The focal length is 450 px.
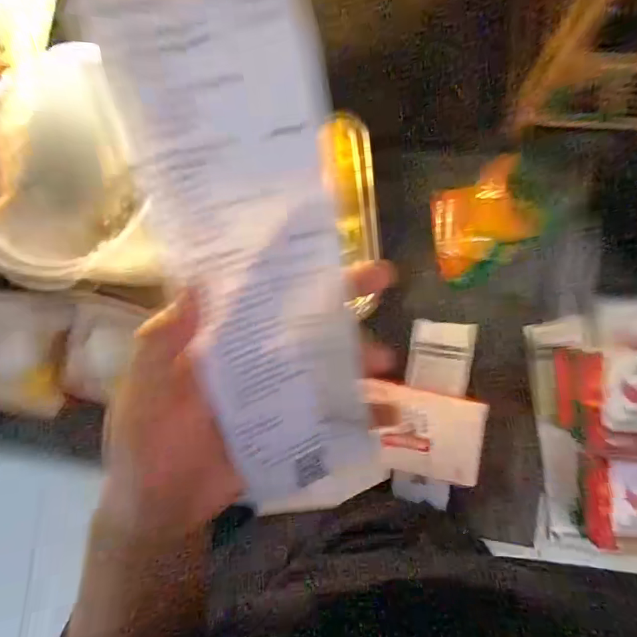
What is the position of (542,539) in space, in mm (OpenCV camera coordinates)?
(309, 306, 610)

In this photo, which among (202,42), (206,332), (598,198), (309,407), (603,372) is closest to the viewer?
(202,42)

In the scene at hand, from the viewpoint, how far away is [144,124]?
169mm

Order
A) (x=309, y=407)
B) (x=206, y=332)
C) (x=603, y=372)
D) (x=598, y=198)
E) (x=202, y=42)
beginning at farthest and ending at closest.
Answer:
(x=598, y=198) > (x=603, y=372) > (x=309, y=407) > (x=206, y=332) > (x=202, y=42)

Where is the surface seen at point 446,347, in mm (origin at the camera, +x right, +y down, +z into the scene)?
(183, 43, 638)

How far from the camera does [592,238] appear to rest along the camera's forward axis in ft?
2.038

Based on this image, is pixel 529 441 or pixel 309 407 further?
pixel 529 441

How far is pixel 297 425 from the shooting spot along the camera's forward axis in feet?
0.803

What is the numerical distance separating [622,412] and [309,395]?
43.2 cm

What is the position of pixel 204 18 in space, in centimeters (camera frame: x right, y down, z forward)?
(-4.2, -11.1, 16.7)

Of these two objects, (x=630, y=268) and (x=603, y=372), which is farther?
(x=630, y=268)

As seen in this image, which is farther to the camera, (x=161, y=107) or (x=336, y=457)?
(x=336, y=457)

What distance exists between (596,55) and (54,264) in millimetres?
662

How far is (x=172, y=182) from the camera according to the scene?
0.181 m

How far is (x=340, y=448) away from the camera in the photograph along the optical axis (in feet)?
0.842

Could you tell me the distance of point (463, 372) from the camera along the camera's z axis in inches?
25.11

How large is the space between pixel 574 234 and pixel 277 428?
1.875 feet

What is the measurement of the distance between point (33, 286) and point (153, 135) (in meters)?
0.439

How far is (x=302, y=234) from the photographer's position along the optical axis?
0.688 feet

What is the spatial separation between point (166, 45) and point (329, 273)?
0.361 feet

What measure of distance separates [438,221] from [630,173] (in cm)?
23.8

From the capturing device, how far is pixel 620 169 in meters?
0.569

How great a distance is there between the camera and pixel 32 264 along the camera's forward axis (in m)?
0.504
